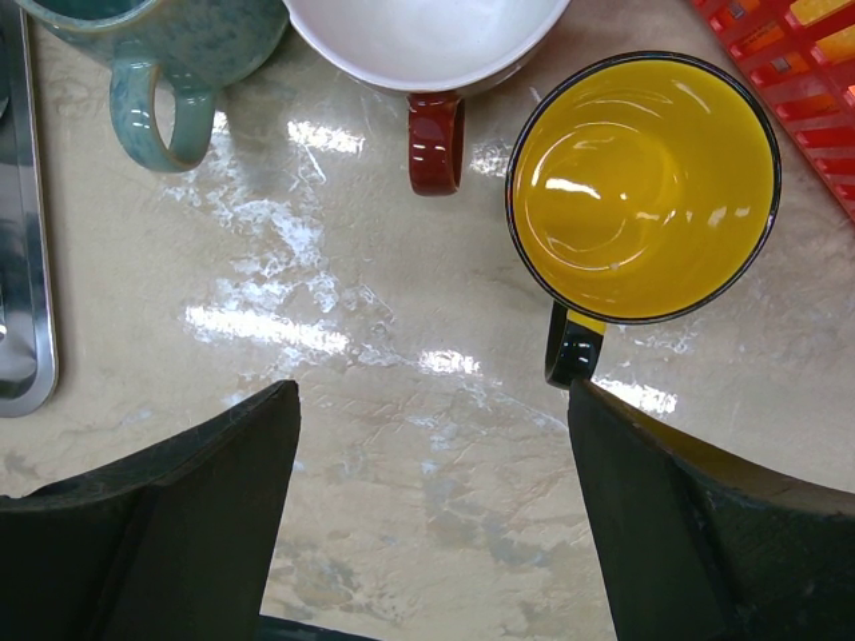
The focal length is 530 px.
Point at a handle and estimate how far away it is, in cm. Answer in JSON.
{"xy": [135, 76], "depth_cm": 19.9}
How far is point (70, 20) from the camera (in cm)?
18.2
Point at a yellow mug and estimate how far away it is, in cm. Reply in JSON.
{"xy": [643, 190], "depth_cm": 24.3}
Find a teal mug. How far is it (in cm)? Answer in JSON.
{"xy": [201, 46], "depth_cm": 20.3}
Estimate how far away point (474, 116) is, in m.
0.26
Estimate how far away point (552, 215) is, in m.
0.25
